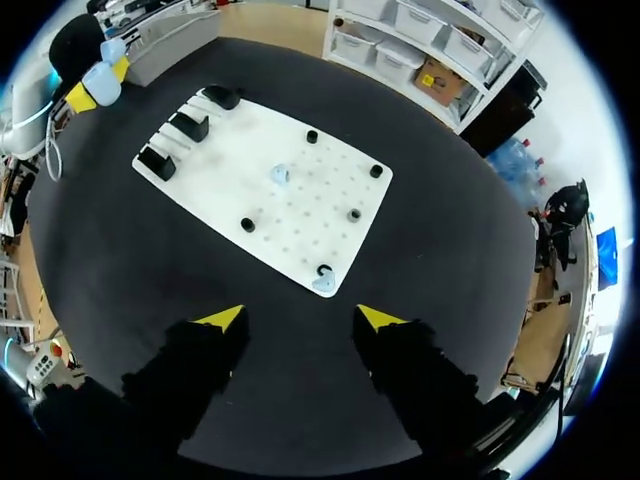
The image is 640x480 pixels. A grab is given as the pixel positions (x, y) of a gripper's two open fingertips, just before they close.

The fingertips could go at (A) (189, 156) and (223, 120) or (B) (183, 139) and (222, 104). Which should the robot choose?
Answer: A

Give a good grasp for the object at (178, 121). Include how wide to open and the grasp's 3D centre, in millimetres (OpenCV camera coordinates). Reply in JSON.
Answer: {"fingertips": [[183, 152], [199, 113]], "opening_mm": 65, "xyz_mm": [-141, -124, 208]}

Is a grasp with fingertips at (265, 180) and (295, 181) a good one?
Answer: Yes

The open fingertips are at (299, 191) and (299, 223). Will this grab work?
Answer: No

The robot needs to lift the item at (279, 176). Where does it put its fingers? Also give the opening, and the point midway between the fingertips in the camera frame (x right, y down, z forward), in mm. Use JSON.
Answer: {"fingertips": [[260, 175], [300, 184]], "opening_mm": 41, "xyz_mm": [-27, -52, 201]}

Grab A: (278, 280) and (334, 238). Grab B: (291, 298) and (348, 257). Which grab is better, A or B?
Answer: B

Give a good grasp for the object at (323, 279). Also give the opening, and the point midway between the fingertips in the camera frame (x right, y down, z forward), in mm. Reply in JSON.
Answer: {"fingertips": [[303, 270], [345, 286]], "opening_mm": 40, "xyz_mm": [15, 40, 184]}

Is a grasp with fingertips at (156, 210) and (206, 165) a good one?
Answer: No

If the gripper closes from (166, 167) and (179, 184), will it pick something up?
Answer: Yes

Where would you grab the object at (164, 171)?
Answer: [[150, 198], [197, 154]]

